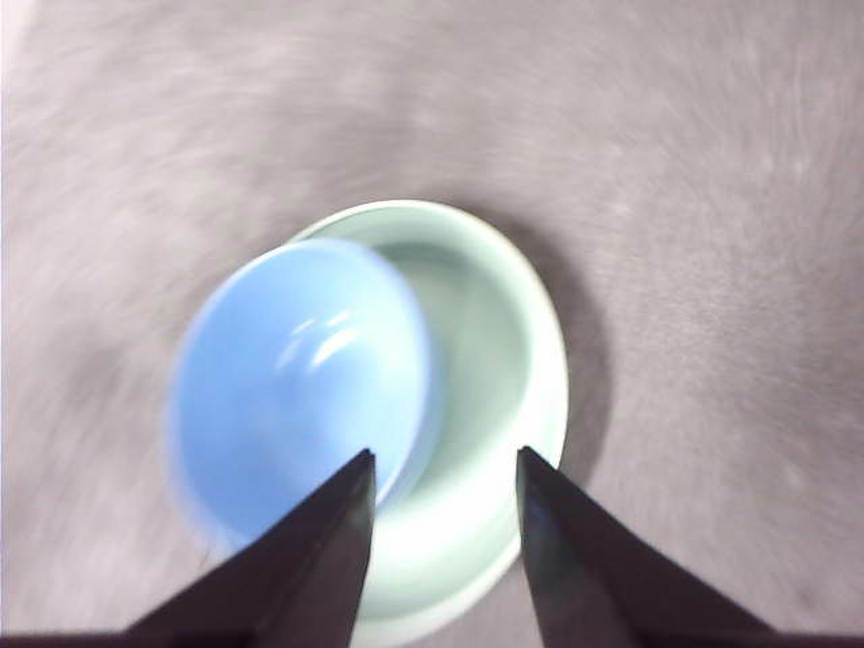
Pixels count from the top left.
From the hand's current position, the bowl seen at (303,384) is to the left.
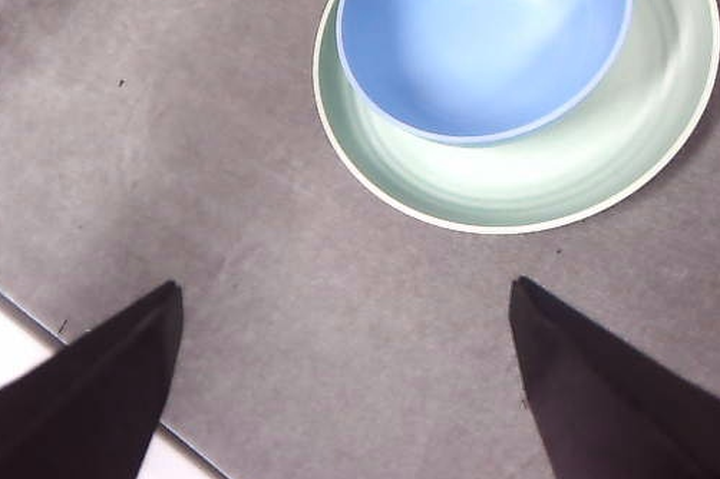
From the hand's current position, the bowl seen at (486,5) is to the right.
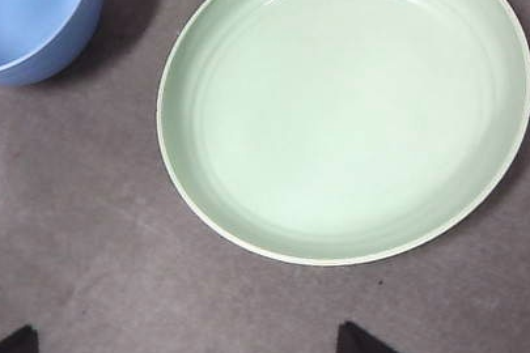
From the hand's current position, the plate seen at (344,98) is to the right.
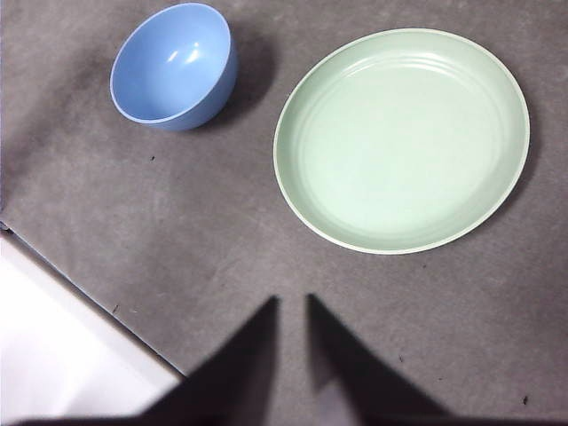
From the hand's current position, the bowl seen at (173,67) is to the left.
